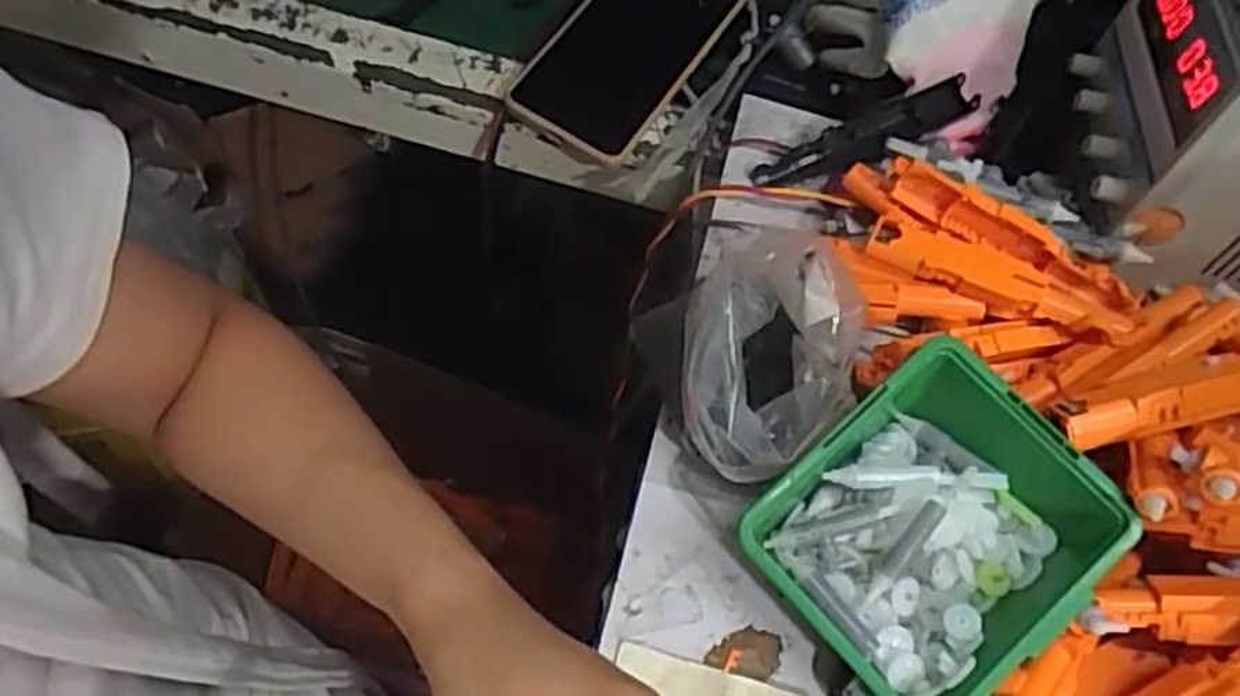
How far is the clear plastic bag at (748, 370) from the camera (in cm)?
39.1
